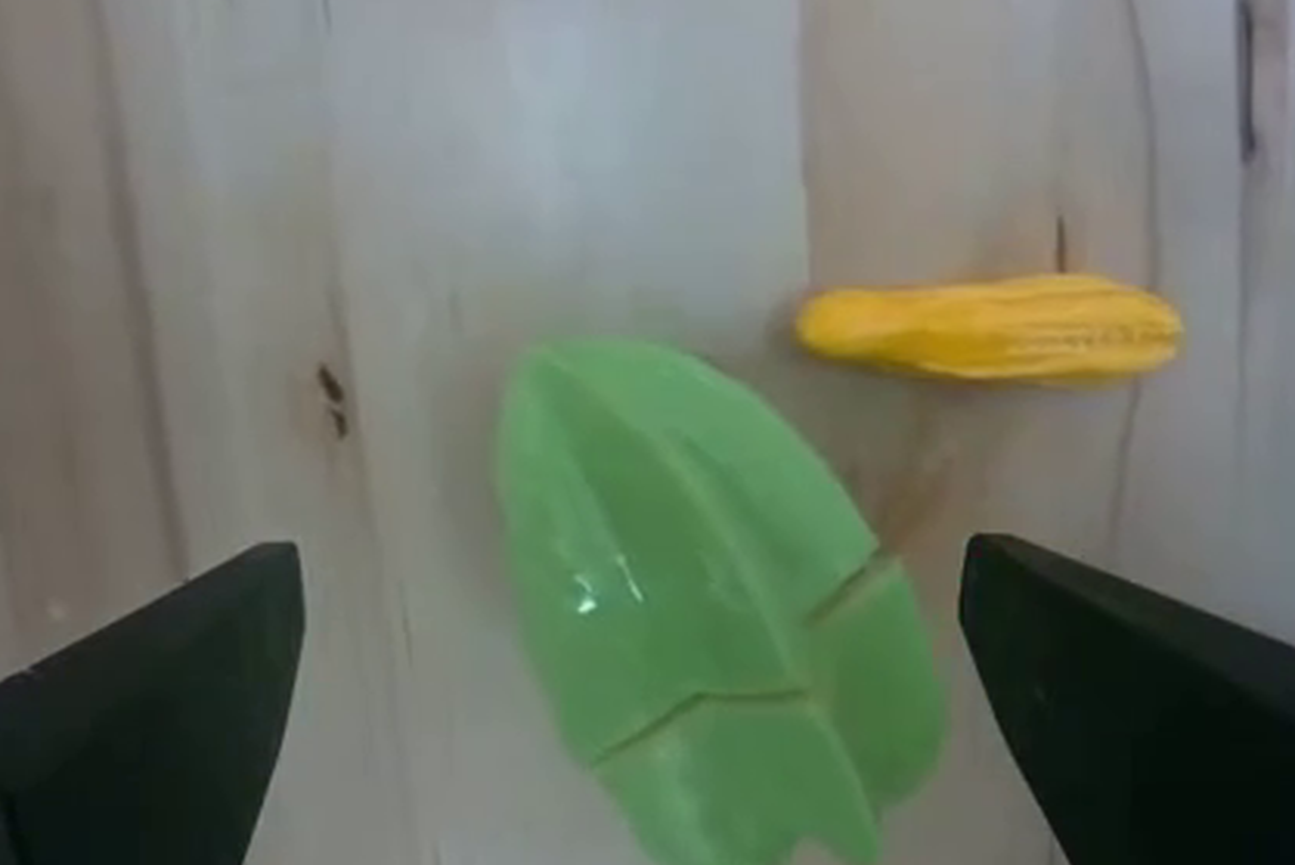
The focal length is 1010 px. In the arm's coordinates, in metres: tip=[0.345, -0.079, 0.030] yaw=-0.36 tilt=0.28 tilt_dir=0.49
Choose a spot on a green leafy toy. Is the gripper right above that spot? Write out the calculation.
Green leafy toy: at (707, 615)
Spot straight below the gripper: (598, 530)
Error right in the image ≈ 0.013 m
Error up in the image ≈ -0.010 m
Image right, in the arm's axes = (cos(yaw), sin(yaw)) = (cos(-0.36), sin(-0.36)) = (0.936, -0.352)
Image up, in the arm's axes = (-sin(yaw), cos(yaw)) = (0.352, 0.936)
Move = error right * image right + error up * image up = 0.013 * (0.936, -0.352) + (-0.010) * (0.352, 0.936) = (0.009, -0.014) m
Goal = tip + move = (0.345, -0.079) + (0.009, -0.014) = (0.354, -0.093) m
Length of the move = sqrt(0.009^2 + (-0.014)^2) = 0.017 m
Lined up (within 0.02 m)? 0.017 < 0.02, so yes
